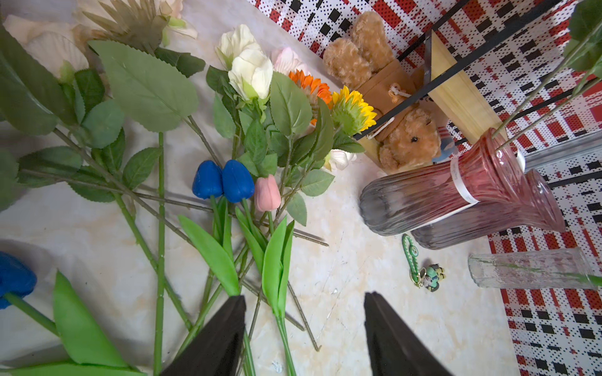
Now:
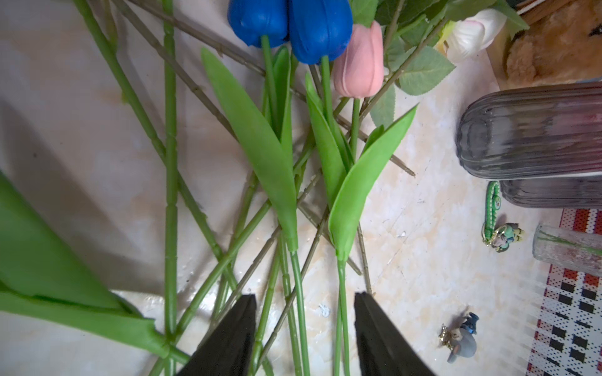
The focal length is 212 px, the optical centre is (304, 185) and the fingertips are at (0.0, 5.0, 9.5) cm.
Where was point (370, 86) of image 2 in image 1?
[271, 205]
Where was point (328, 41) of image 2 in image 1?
[241, 193]
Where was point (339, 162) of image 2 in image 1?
[259, 250]
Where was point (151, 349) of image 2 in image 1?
out of view
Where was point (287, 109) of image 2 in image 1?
[226, 227]
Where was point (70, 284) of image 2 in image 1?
[102, 352]
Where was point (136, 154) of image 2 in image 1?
[140, 271]
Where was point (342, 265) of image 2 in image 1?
[280, 321]
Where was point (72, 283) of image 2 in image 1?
[103, 352]
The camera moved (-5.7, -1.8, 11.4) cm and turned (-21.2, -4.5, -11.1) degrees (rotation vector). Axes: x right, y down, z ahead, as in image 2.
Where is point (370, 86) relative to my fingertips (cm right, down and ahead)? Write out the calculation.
In image 1: (271, 205)
Lens distortion: small
Corrected for the turn = (271, 205) rotated by (21.2, 4.5, 11.1) degrees = (292, 120)
Shift in x = 292 - 370 = -78 px
Pixels from centre = 292 - 304 = -12 px
Depth = (focal length * move right - pixels from centre * move ahead) / shift = (212 * (-5.7) - (-12) * 11.4) / (-78) = (-1208.4 - (-136.8)) / (-78) = -1071.6 / (-78) = 13.7 cm
Right of the camera: about 4.3 cm
Down from the camera: about -6.0 cm
From the fingertips = (right, down, depth) - fingertips = (4.3, -6.0, 13.7) - (0.0, 5.0, 9.5) = (4.3, -11.0, 4.2) cm
Would closing now pinch that exact spot? no
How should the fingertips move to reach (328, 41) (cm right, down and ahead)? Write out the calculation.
In image 1: (241, 193)
Lens distortion: small
Corrected for the turn = (241, 193) rotated by (21.2, 4.5, 11.1) degrees = (263, 101)
Shift in x = 263 - 328 = -65 px
Pixels from centre = 263 - 304 = -41 px
Depth = (focal length * move right - pixels from centre * move ahead) / shift = (212 * (-5.7) - (-41) * 11.4) / (-65) = (-1208.4 - (-467.4)) / (-65) = -741 / (-65) = 11.4 cm
Right of the camera: about 1.3 cm
Down from the camera: about -7.3 cm
From the fingertips = (right, down, depth) - fingertips = (1.3, -7.3, 11.4) - (0.0, 5.0, 9.5) = (1.3, -12.3, 1.9) cm
Would closing now pinch that exact spot? no
